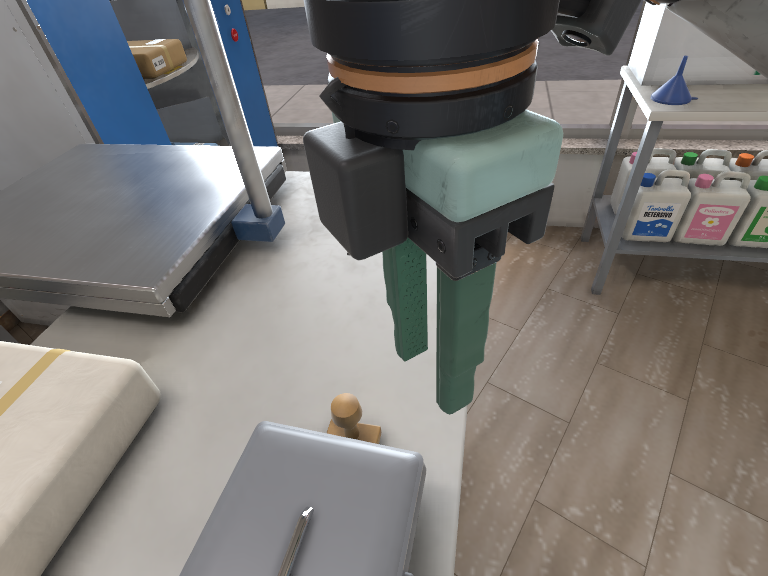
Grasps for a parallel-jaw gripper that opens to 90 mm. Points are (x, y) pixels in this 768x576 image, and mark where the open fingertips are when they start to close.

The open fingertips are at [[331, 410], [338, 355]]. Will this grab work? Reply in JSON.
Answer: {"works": false, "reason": "finger_hits_object"}

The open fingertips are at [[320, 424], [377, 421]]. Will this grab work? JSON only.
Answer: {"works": true}

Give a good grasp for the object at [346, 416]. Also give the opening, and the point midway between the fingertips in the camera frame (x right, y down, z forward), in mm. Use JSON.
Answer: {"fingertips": [[323, 428], [372, 413]], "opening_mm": 53, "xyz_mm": [-37, 137, 437]}

